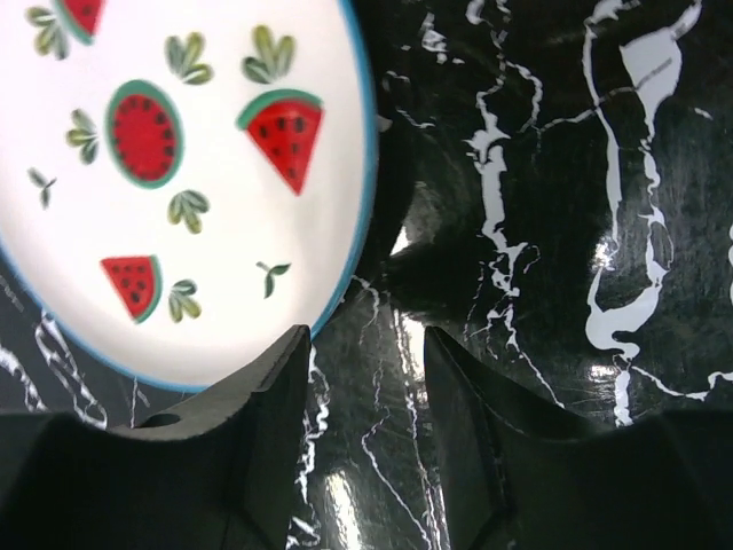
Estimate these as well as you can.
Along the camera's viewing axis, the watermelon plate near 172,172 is 182 mm out.
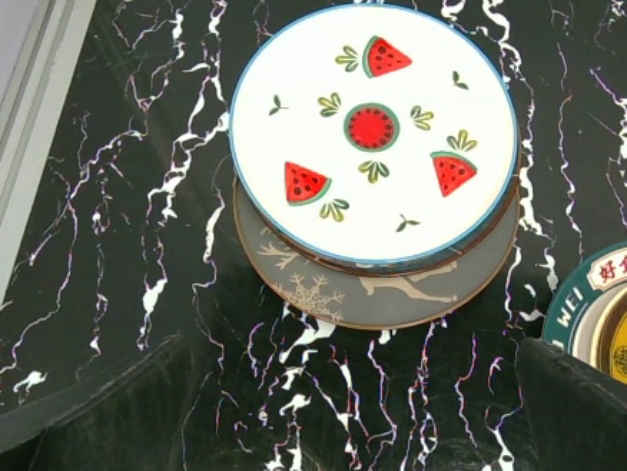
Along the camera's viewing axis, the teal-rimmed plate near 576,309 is 386 mm out.
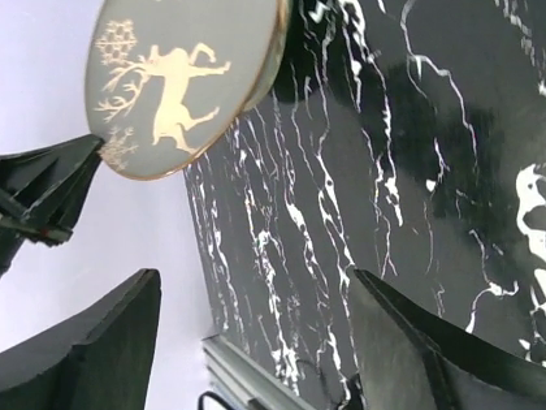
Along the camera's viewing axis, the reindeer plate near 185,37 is 385 mm out.
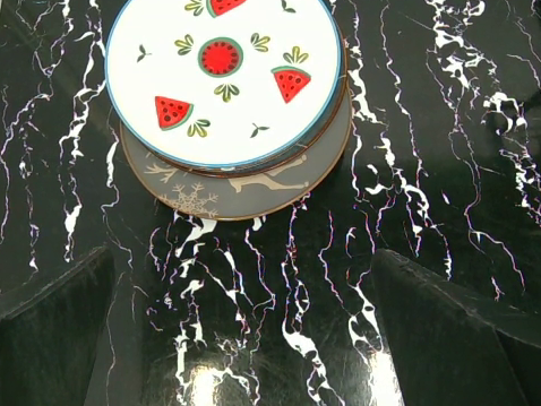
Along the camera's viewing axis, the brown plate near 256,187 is 386 mm out.
